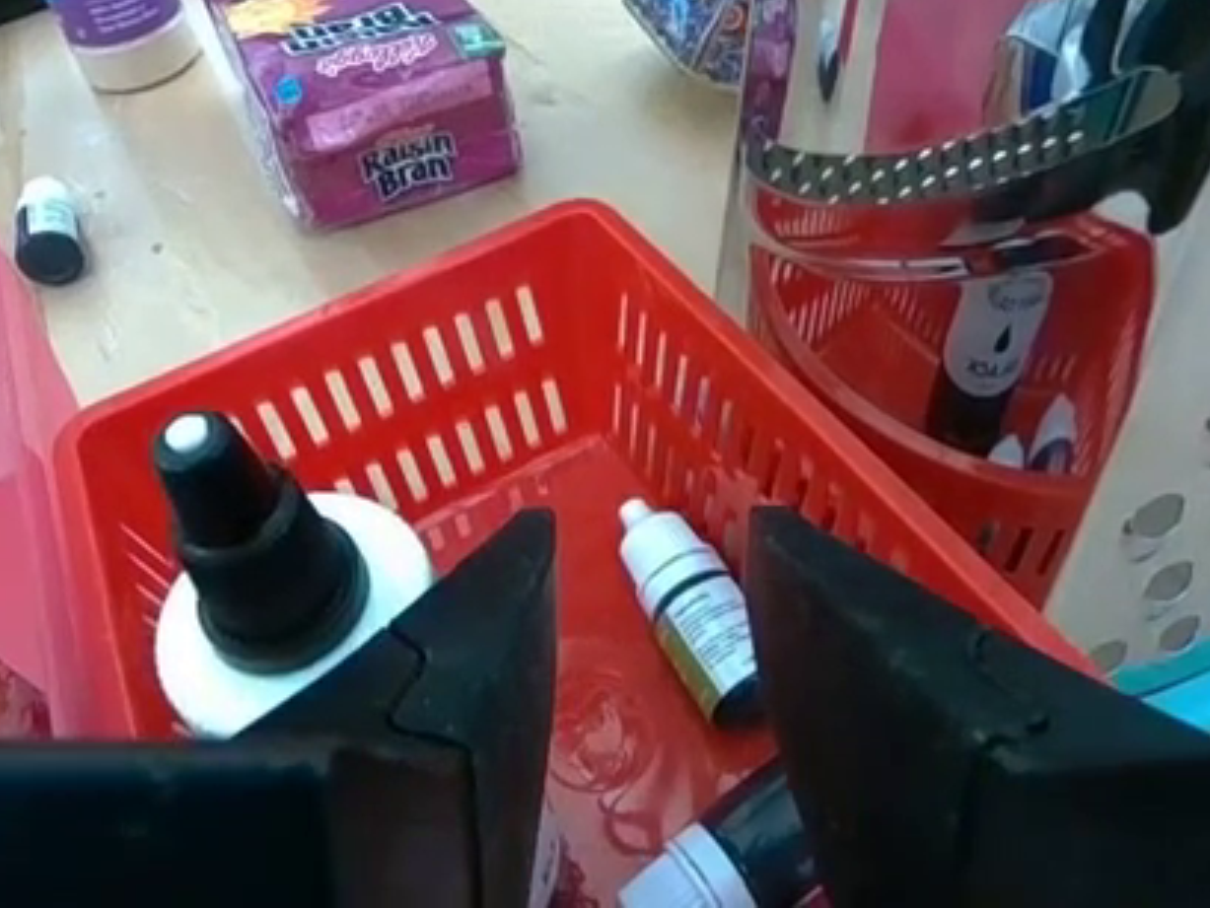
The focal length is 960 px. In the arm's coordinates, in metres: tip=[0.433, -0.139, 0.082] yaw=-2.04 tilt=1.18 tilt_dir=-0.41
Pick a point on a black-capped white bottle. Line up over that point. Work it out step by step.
Black-capped white bottle: pixel (261, 569)
Going straight down, the gripper lands at: (679, 814)
Gap right in the picture ≈ -0.033 m
Gap up in the picture ≈ -0.019 m (measured parallel to the ground, though from here the point appears above the landing spot)
Picture right, in the arm's axes = (cos(yaw), sin(yaw)) = (cos(-2.04), sin(-2.04)) = (-0.452, -0.892)
Picture up, in the arm's axes = (-sin(yaw), cos(yaw)) = (0.892, -0.452)
Move = gap right * picture right + gap up * picture up = -0.033 * (-0.452, -0.892) + (-0.019) * (0.892, -0.452) = (-0.002, 0.038) m
Goal = tip + move = (0.433, -0.139) + (-0.002, 0.038) = (0.431, -0.101) m
Length of the move = sqrt((-0.002)^2 + 0.038^2) = 0.038 m
Already lined up (within 0.02 m)? 0.038 >= 0.02, so no
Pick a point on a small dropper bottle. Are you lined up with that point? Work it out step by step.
Small dropper bottle: pixel (684, 604)
Going straight down, the gripper lands at: (679, 814)
Gap right in the picture ≈ 0.004 m
Gap up in the picture ≈ 0.029 m
Picture right, in the arm's axes = (cos(yaw), sin(yaw)) = (cos(-2.04), sin(-2.04)) = (-0.452, -0.892)
Picture up, in the arm's axes = (-sin(yaw), cos(yaw)) = (0.892, -0.452)
Move = gap right * picture right + gap up * picture up = 0.004 * (-0.452, -0.892) + 0.029 * (0.892, -0.452) = (0.024, -0.017) m
Goal = tip + move = (0.433, -0.139) + (0.024, -0.017) = (0.457, -0.156) m
Length of the move = sqrt(0.024^2 + (-0.017)^2) = 0.029 m
Lined up (within 0.02 m)? 0.029 >= 0.02, so no
